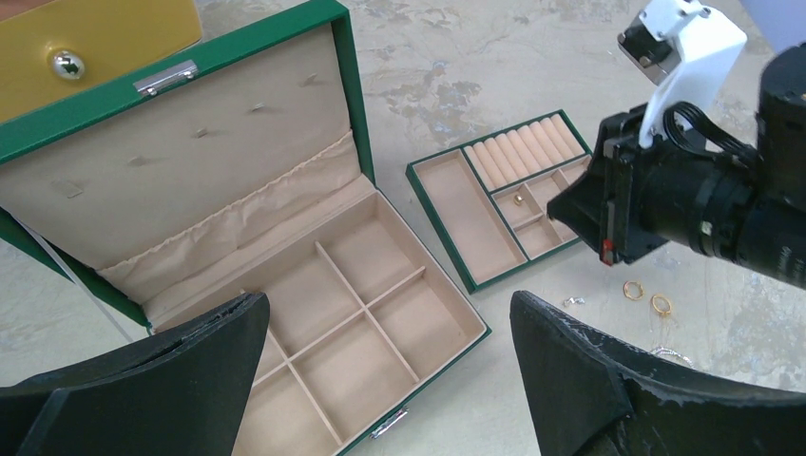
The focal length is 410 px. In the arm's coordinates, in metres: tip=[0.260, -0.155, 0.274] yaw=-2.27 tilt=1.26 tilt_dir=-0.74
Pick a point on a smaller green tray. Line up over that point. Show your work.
Smaller green tray: at (469, 280)
Spot straight below the gripper: (367, 371)
Error right in the image ~ 0.099 m
Error up in the image ~ 0.090 m
Image right, in the arm's axes = (cos(yaw), sin(yaw)) = (cos(-2.27), sin(-2.27)) = (-0.644, -0.765)
Image up, in the arm's axes = (-sin(yaw), cos(yaw)) = (0.765, -0.644)
Move = error right * image right + error up * image up = 0.099 * (-0.644, -0.765) + 0.090 * (0.765, -0.644) = (0.005, -0.134) m
New position = tip + move = (0.260, -0.155) + (0.005, -0.134) = (0.265, -0.289) m
Distance to move = sqrt(0.005**2 + (-0.134)**2) = 0.134 m
Lined up already (within 0.02 m)? 0.134 >= 0.02, so no
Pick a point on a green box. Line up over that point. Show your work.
Green box: at (516, 185)
Spot straight below the gripper: (367, 371)
Error right in the image ~ 0.158 m
Error up in the image ~ 0.199 m
Image right, in the arm's axes = (cos(yaw), sin(yaw)) = (cos(-2.27), sin(-2.27)) = (-0.644, -0.765)
Image up, in the arm's axes = (-sin(yaw), cos(yaw)) = (0.765, -0.644)
Move = error right * image right + error up * image up = 0.158 * (-0.644, -0.765) + 0.199 * (0.765, -0.644) = (0.050, -0.249) m
New position = tip + move = (0.260, -0.155) + (0.050, -0.249) = (0.310, -0.404) m
Distance to move = sqrt(0.050**2 + (-0.249)**2) = 0.254 m
Lined up already (within 0.02 m)? 0.254 >= 0.02, so no
